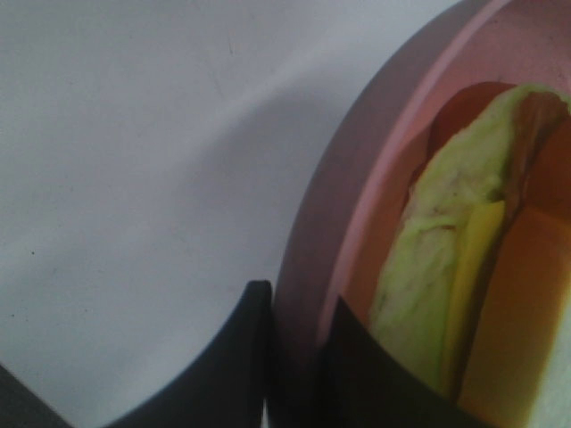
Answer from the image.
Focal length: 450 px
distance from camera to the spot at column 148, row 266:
24.6 cm
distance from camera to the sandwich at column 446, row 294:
11.7 cm
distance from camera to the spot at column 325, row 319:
9.1 cm
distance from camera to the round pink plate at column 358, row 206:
8.2 cm
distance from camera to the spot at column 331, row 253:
8.3 cm
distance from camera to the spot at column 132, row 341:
24.9 cm
